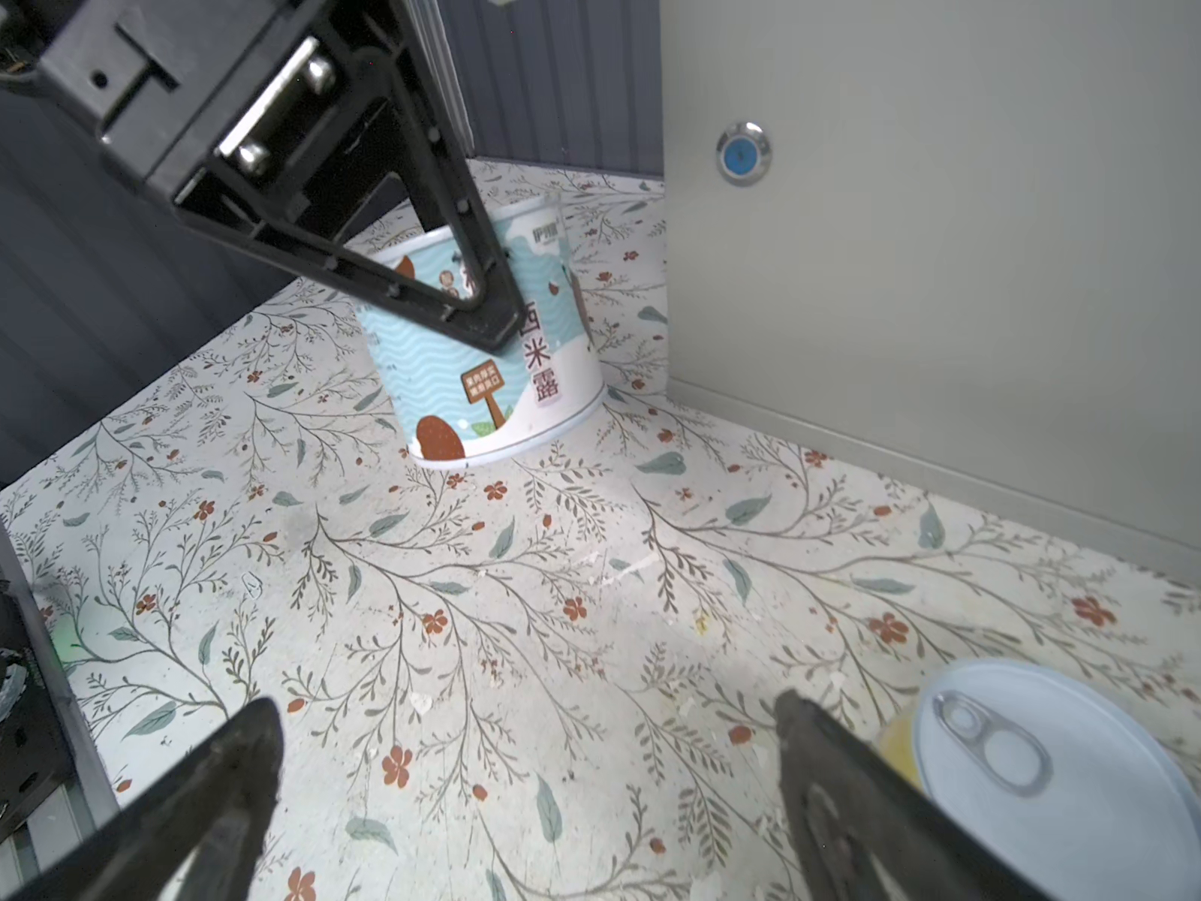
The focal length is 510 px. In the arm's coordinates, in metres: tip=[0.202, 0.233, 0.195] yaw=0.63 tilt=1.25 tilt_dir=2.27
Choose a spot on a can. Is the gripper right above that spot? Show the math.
Can: pixel (481, 405)
Where the gripper would land: (614, 863)
Offset right in the image ≈ -0.012 m
Offset up in the image ≈ 0.079 m
Image right, in the arm's axes = (cos(yaw), sin(yaw)) = (cos(0.63), sin(0.63)) = (0.808, 0.589)
Image up, in the arm's axes = (-sin(yaw), cos(yaw)) = (-0.589, 0.808)
Move = offset right * image right + offset up * image up = -0.012 * (0.808, 0.589) + 0.079 * (-0.589, 0.808) = (-0.056, 0.057) m
Target = tip + move = (0.202, 0.233) + (-0.056, 0.057) = (0.146, 0.290) m
Length of the move = sqrt((-0.056)^2 + 0.057^2) = 0.080 m
Lined up (within 0.02 m)? 0.080 >= 0.02, so no
